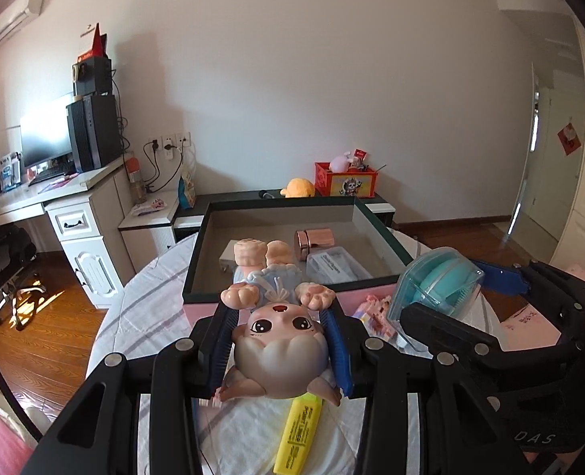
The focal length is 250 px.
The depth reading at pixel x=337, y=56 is 45.2 inches.
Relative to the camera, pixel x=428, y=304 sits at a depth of 4.4 inches.
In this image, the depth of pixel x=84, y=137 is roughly 30.3 inches.
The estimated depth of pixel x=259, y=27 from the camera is 38.6 inches.
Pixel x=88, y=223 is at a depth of 31.3 inches.
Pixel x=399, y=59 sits 47.5 inches from the camera.
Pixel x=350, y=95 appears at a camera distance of 50.7 inches.
